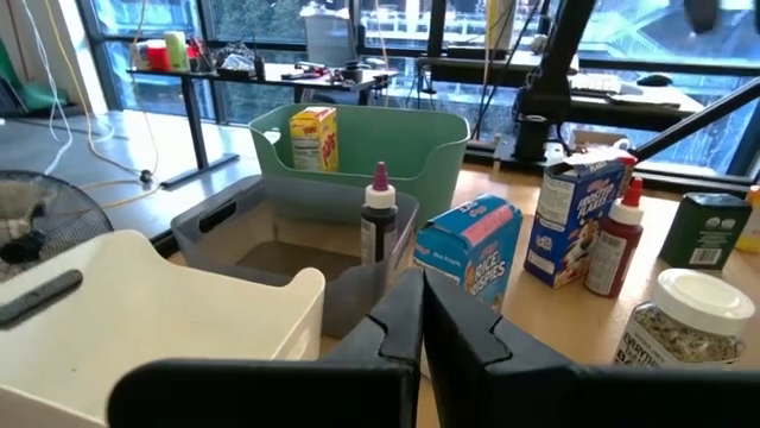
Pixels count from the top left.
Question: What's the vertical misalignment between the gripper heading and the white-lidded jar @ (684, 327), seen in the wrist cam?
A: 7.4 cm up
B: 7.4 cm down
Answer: B

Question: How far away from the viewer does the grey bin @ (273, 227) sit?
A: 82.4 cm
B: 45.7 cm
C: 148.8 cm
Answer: B

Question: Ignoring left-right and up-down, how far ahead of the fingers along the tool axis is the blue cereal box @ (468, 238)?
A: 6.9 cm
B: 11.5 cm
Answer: B

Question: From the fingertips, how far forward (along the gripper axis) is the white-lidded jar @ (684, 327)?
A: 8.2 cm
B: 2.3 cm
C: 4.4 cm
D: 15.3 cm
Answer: A

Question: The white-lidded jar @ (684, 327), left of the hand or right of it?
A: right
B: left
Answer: A

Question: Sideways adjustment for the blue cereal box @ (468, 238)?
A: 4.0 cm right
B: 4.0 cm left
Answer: A

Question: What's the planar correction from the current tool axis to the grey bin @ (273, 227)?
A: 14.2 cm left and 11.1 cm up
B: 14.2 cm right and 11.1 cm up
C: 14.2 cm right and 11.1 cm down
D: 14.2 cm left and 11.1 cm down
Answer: D

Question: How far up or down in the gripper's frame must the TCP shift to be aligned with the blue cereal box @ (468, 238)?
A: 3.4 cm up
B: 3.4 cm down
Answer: B

